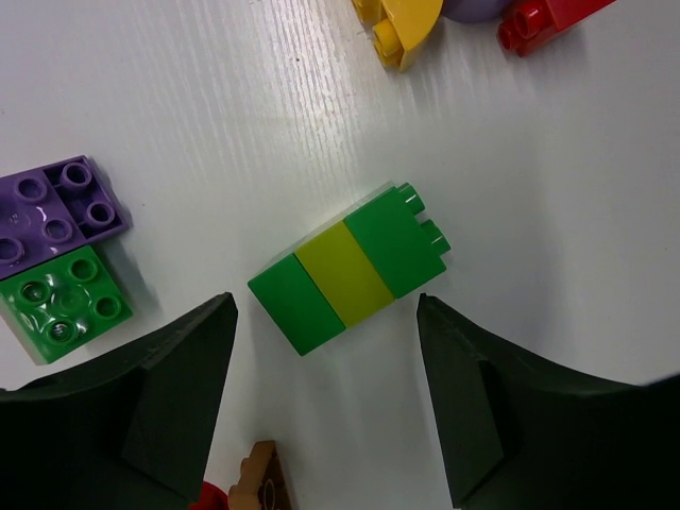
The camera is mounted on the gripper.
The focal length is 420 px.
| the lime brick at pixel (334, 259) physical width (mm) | 18 |
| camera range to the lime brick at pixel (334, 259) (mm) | 133 |
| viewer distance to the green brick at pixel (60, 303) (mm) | 143 |
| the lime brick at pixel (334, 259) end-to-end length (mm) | 31 |
